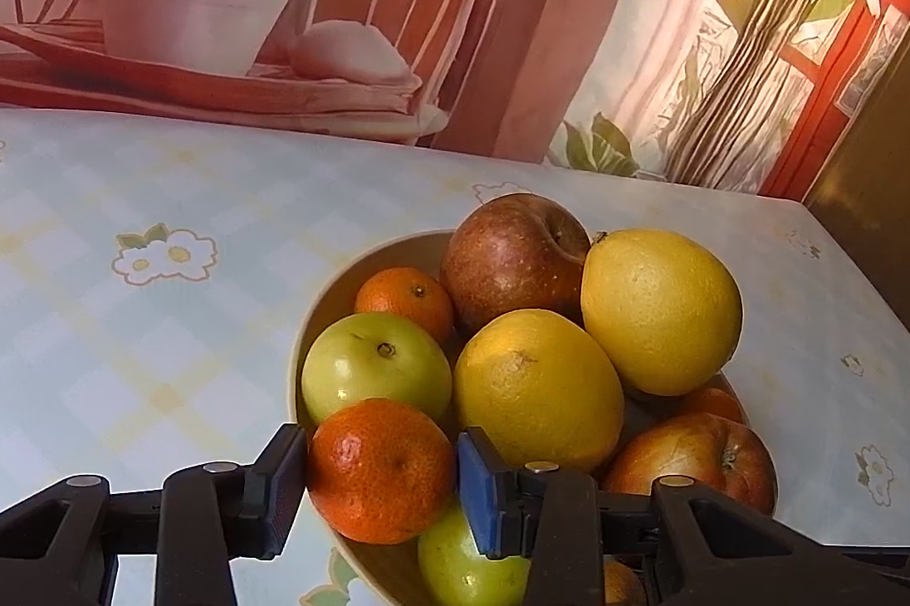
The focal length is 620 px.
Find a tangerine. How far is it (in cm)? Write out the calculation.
Position in the image: (379, 459)
Endpoints: (381, 399), (381, 544)
Span in the image = 544 - 399 = 145 px
Real span ≈ 3.6 cm
Distance from the camera = focal length · real span / span in the image = 620 · 3.6 / 145 = 15.4 cm
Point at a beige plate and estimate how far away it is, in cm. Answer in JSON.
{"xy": [388, 568], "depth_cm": 15.6}
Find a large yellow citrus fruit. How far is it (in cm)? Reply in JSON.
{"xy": [536, 381], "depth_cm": 18.1}
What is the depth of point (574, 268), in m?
0.224
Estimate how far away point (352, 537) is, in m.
0.150
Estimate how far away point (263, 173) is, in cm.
31.6
